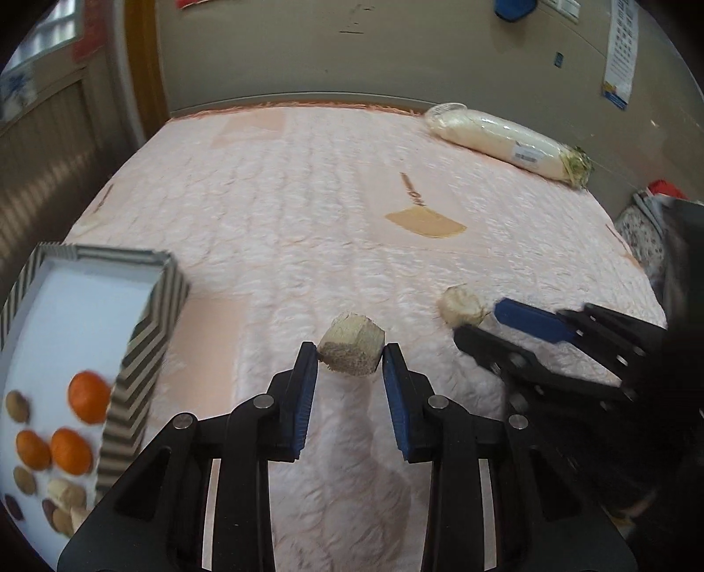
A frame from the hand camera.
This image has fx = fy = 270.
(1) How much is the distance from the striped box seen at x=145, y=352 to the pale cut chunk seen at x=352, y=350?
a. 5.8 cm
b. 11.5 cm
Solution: b. 11.5 cm
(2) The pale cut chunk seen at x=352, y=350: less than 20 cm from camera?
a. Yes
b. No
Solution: a. Yes
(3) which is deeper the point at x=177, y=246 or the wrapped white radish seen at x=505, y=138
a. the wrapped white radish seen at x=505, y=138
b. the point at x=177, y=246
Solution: a. the wrapped white radish seen at x=505, y=138
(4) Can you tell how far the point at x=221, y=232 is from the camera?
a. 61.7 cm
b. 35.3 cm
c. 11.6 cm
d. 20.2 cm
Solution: d. 20.2 cm
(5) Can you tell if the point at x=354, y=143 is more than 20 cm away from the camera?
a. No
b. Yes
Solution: b. Yes
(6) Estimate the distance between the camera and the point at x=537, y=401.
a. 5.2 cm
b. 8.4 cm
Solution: b. 8.4 cm
